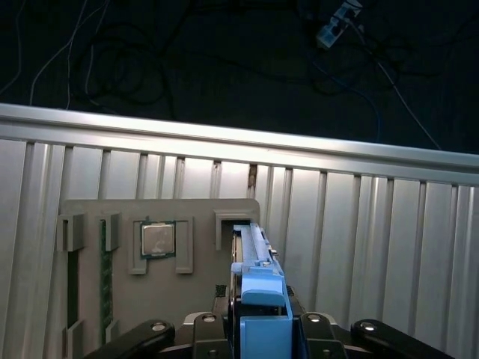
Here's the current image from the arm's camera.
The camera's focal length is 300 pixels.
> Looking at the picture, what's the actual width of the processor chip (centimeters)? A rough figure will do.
Approx. 3 centimeters.
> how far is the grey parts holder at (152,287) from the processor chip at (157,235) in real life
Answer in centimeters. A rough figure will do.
Approx. 6 centimeters.
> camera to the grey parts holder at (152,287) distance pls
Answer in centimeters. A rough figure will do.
Approx. 31 centimeters.
